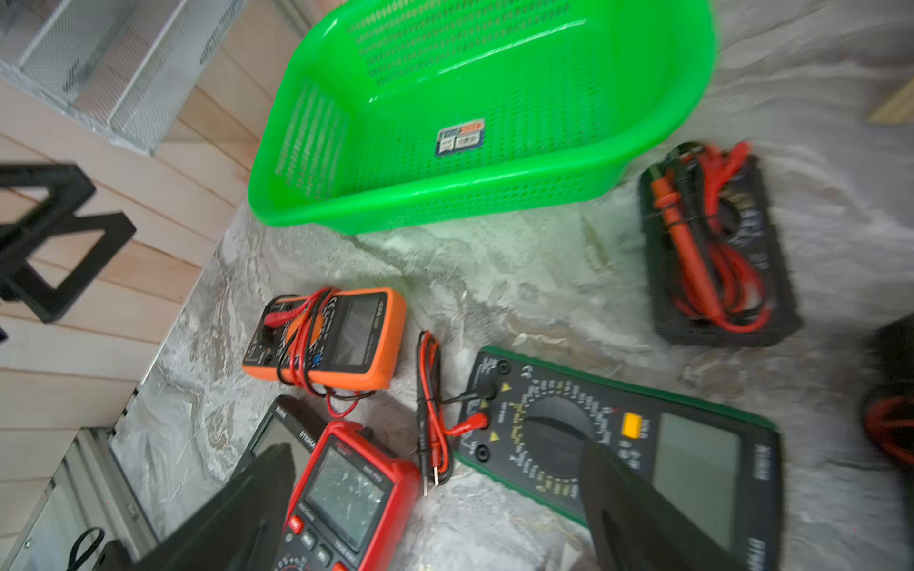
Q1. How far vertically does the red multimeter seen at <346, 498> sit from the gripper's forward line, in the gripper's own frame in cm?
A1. 14.0 cm down

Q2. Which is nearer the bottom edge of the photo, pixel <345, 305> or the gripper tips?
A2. the gripper tips

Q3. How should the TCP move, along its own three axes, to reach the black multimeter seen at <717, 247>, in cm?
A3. 16.3 cm right, 2.1 cm up and 11.7 cm forward

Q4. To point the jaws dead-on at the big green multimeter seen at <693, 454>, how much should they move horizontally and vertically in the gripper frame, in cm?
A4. 13.8 cm right and 6.9 cm down

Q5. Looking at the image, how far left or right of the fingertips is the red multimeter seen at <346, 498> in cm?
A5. 6.7 cm left

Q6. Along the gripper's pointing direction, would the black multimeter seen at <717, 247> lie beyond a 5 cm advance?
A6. yes

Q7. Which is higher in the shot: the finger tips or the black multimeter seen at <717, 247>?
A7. the black multimeter seen at <717, 247>

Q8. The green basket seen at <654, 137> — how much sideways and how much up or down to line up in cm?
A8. 11.4 cm right and 7.6 cm up

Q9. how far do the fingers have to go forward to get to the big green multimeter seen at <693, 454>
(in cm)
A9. 5.6 cm

